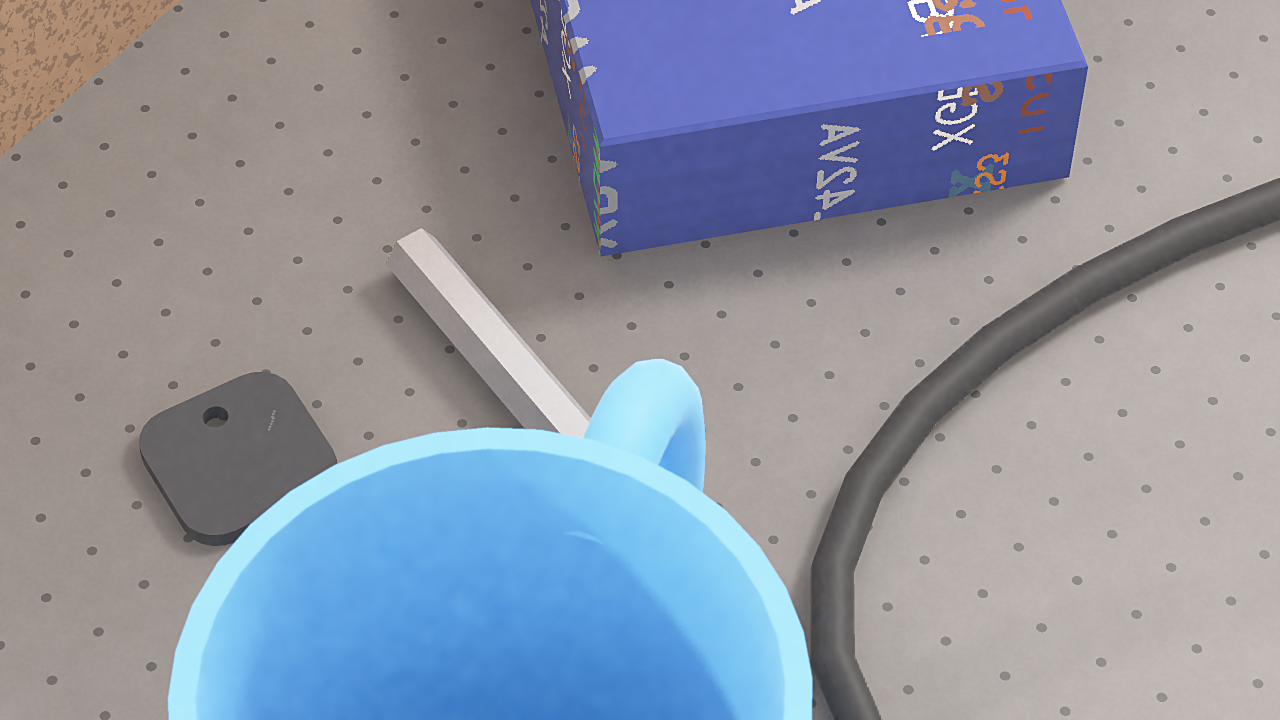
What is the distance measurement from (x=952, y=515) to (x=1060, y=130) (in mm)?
70

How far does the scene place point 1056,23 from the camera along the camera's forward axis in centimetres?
51.9

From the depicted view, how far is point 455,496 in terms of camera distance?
0.388 metres

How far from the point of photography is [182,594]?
48.7 centimetres

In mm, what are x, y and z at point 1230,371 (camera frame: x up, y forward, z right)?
(-2, 513, 93)

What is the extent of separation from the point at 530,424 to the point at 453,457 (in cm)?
11.8

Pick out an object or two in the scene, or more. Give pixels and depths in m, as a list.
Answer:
- key [233,454]: 0.499 m

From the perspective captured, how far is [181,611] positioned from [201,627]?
0.121 m

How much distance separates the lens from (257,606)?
37.9 cm

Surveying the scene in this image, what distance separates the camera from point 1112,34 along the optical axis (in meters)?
0.556

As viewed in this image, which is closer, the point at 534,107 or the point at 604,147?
the point at 604,147

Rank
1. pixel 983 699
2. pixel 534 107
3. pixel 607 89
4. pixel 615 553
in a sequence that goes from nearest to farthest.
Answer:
pixel 615 553 < pixel 983 699 < pixel 607 89 < pixel 534 107

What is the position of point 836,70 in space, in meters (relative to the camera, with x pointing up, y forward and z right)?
(0.045, 0.512, 0.031)

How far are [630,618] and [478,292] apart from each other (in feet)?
0.394

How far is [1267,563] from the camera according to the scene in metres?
0.492

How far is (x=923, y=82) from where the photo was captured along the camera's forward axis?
511 millimetres

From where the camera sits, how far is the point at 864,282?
0.523m

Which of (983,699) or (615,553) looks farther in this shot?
(983,699)
